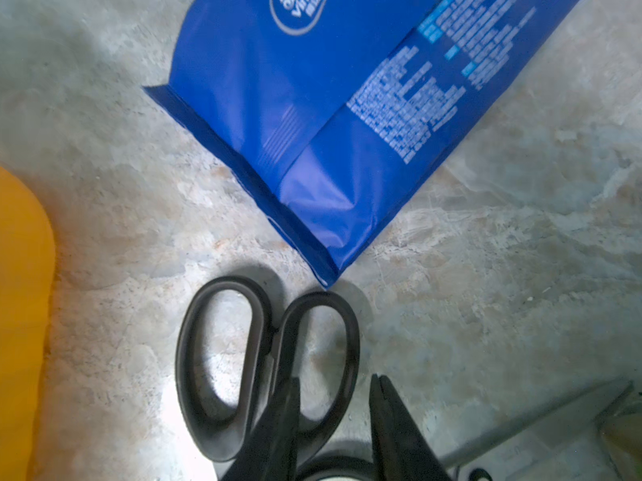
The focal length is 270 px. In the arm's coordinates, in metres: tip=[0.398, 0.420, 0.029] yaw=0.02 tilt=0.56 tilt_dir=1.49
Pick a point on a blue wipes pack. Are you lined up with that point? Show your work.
Blue wipes pack: at (313, 125)
Spot straight below the gripper: (324, 372)
Error right in the picture ≈ -0.007 m
Error up in the picture ≈ 0.087 m
Picture right, in the arm's axes = (cos(yaw), sin(yaw)) = (cos(0.02), sin(0.02)) = (1.000, 0.020)
Picture up, in the arm's axes = (-sin(yaw), cos(yaw)) = (-0.020, 1.000)
Move = error right × picture right + error up × picture up = -0.007 × (1.000, 0.020) + 0.087 × (-0.020, 1.000) = (-0.009, 0.087) m
Target = tip + move = (0.398, 0.420) + (-0.009, 0.087) = (0.389, 0.507) m
Length of the move = √((-0.009)² + 0.087²) = 0.087 m
Lined up (within 0.02 m)? 0.087 ≥ 0.02, so no
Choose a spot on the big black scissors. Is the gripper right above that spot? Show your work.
Big black scissors: at (266, 330)
Spot straight below the gripper: (324, 372)
Error right in the picture ≈ -0.025 m
Error up in the picture ≈ 0.017 m
Picture right, in the arm's axes = (cos(yaw), sin(yaw)) = (cos(0.02), sin(0.02)) = (1.000, 0.020)
Picture up, in the arm's axes = (-sin(yaw), cos(yaw)) = (-0.020, 1.000)
Move = error right × picture right + error up × picture up = -0.025 × (1.000, 0.020) + 0.017 × (-0.020, 1.000) = (-0.025, 0.017) m
Target = tip + move = (0.398, 0.420) + (-0.025, 0.017) = (0.373, 0.437) m
Length of the move = √((-0.025)² + 0.017²) = 0.030 m
Lined up (within 0.02 m)? 0.030 ≥ 0.02, so no
